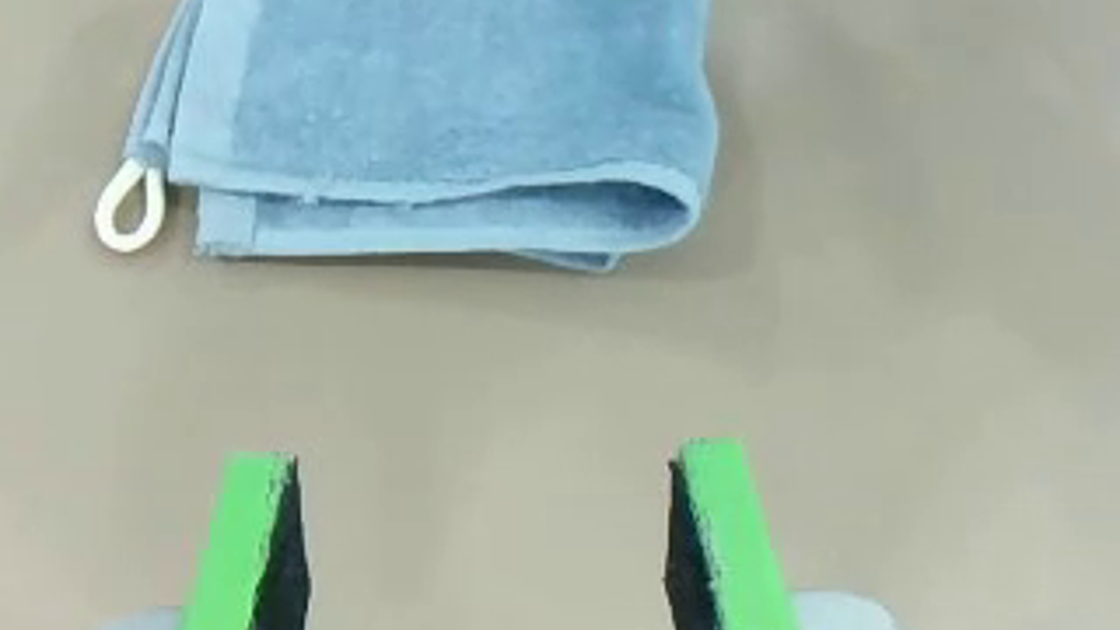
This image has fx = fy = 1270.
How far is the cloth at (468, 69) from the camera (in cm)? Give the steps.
Actual size: about 19.1 cm
Opposite edges: (181, 15), (710, 116)
Apparent size = sqrt((710 - 181)^2 + (116 - 15)^2) = 539 px
Distance from the camera = focal length * actual size / apparent size = 1270 * 19.1 / 539 = 45.0 cm
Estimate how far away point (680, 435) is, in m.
0.390
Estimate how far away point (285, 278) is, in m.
0.403
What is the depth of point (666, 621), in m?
0.357
